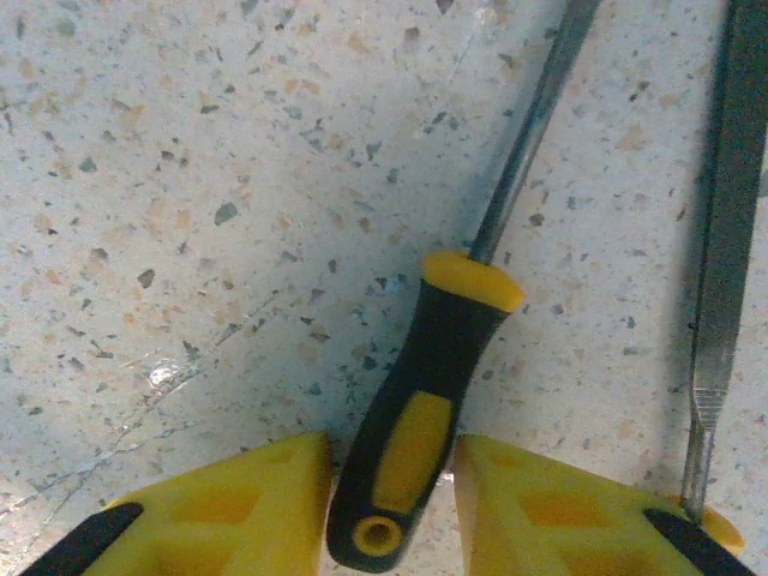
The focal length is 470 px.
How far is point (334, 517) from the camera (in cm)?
8.4
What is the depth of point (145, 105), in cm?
7.5
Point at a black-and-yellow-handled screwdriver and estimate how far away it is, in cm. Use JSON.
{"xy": [401, 447], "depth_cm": 7.9}
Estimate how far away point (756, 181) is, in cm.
7.8
